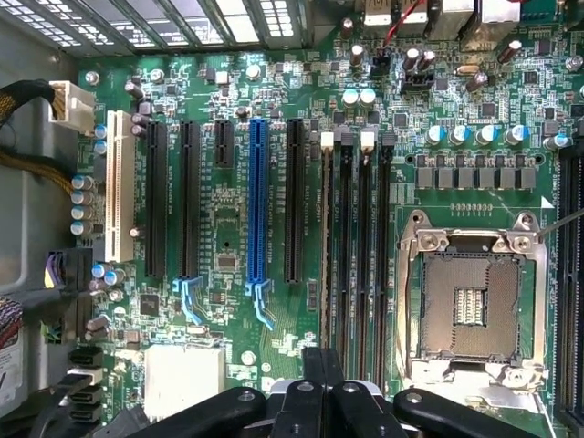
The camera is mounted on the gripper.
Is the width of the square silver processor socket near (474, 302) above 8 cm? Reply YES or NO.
NO.
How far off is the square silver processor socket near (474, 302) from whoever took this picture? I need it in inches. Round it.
Approximately 8 in.
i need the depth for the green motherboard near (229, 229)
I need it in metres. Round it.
Approximately 0.21 m.
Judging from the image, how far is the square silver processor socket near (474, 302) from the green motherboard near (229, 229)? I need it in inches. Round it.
Approximately 6 in.
